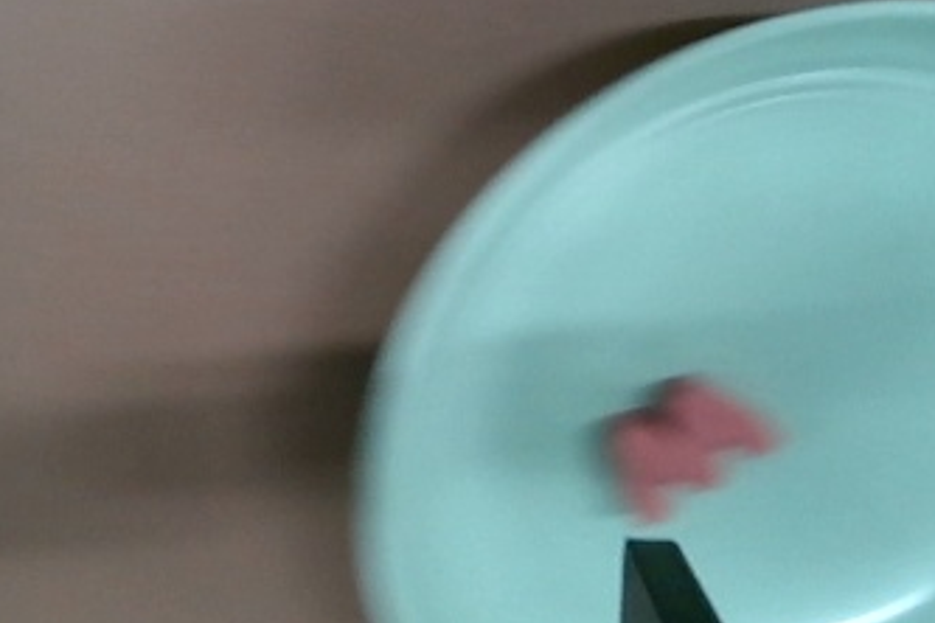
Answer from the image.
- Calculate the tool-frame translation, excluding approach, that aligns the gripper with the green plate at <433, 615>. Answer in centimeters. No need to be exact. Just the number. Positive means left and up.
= -2, -4
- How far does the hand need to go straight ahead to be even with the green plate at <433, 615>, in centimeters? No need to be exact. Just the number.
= 6
